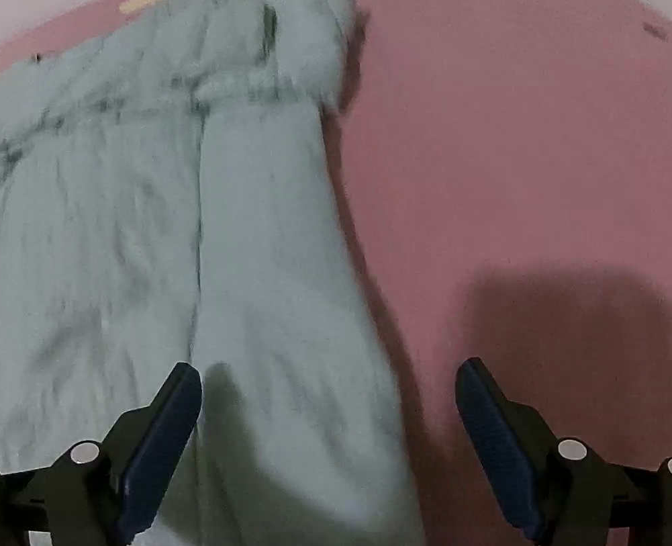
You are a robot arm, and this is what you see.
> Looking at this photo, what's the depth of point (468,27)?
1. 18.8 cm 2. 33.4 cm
2
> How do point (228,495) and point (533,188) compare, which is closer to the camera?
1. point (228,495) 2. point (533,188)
1
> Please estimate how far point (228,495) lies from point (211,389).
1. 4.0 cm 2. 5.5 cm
1
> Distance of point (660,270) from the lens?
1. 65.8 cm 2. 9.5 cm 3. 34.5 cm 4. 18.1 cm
4
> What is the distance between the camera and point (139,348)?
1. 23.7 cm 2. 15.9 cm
2
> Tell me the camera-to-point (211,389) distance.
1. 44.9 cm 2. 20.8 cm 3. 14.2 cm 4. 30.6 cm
3
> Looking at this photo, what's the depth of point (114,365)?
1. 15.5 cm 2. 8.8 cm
1
